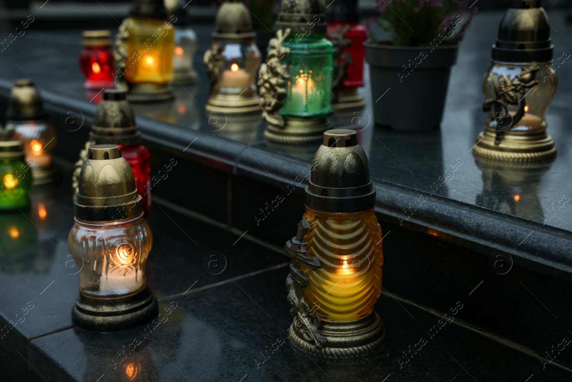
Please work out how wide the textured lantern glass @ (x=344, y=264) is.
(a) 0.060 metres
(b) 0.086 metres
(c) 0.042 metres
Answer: (b) 0.086 metres
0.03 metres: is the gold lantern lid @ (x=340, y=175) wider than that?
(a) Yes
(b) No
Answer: (a) Yes
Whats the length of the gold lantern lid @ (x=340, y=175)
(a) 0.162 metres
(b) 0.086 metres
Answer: (b) 0.086 metres
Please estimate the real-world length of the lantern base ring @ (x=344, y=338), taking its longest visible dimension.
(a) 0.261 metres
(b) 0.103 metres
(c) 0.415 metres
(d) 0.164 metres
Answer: (b) 0.103 metres
